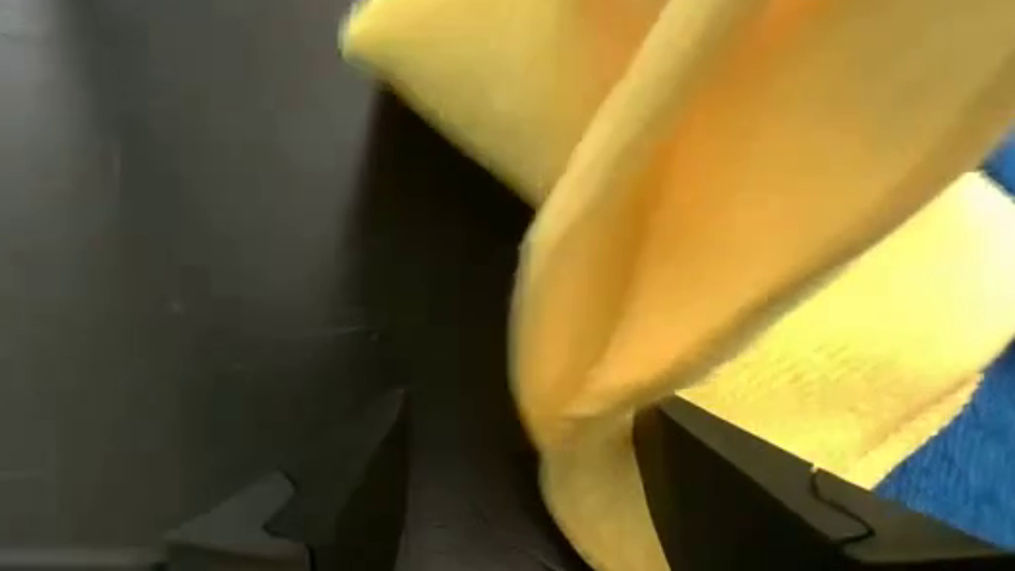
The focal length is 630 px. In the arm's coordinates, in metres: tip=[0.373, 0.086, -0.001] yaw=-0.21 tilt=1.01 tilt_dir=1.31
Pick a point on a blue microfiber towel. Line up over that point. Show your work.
Blue microfiber towel: at (988, 479)
Going straight down, the gripper lands at: (522, 413)
Error right in the image ≈ 0.089 m
Error up in the image ≈ -0.006 m
Image right, in the arm's axes = (cos(yaw), sin(yaw)) = (cos(-0.21), sin(-0.21)) = (0.978, -0.208)
Image up, in the arm's axes = (-sin(yaw), cos(yaw)) = (0.208, 0.978)
Move = error right · image right + error up · image up = 0.089 · (0.978, -0.208) + (-0.006) · (0.208, 0.978) = (0.086, -0.024) m
Target = tip + move = (0.373, 0.086) + (0.086, -0.024) = (0.459, 0.062) m
Length of the move = √(0.086² + (-0.024)²) = 0.089 m
Lined up before moving (within 0.02 m)? 0.089 ≥ 0.02, so no
